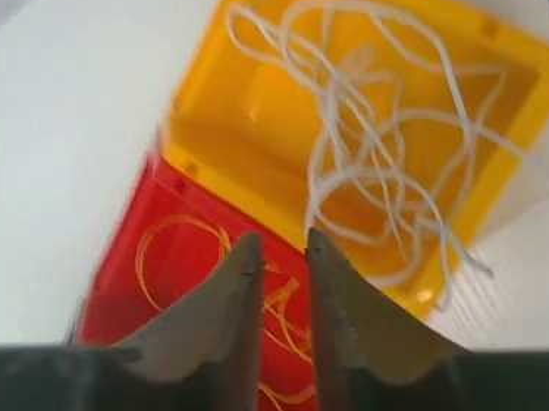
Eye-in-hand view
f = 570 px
(1) How far left or right of the fingertips is the yellow bin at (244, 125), in centimetres? Answer in JSON. Positive means right.
Solution: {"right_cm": -2.5}
(2) In the direction the gripper is pointing, how far off is the yellow bin, in centimetres? Answer in JSON.
Solution: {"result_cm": 15.1}
